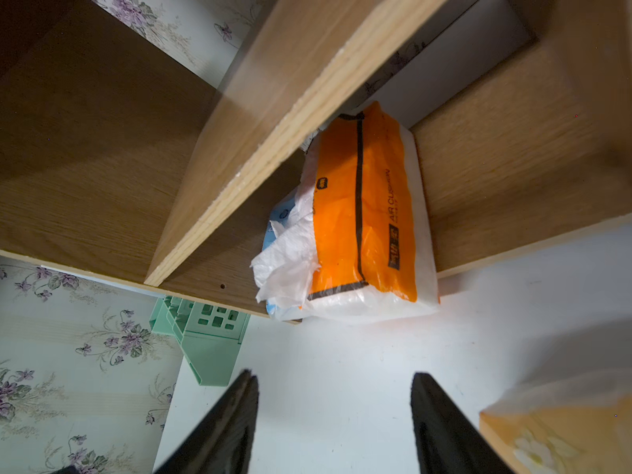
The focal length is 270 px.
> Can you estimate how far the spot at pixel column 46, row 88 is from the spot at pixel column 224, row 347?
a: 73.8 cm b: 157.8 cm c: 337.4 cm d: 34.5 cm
d
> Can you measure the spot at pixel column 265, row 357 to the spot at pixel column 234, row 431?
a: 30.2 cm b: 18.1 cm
a
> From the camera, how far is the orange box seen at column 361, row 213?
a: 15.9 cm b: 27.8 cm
a
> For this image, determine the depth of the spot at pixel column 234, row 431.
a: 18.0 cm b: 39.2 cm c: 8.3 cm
c
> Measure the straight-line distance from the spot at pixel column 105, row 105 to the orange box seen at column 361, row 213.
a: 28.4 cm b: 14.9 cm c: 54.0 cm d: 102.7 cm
a
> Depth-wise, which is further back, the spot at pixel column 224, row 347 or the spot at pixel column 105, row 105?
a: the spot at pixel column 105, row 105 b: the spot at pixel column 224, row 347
b
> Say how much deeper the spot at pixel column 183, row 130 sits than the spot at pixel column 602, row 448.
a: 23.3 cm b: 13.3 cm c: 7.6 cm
a
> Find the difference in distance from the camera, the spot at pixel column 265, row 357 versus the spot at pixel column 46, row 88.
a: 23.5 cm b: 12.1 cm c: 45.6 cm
b
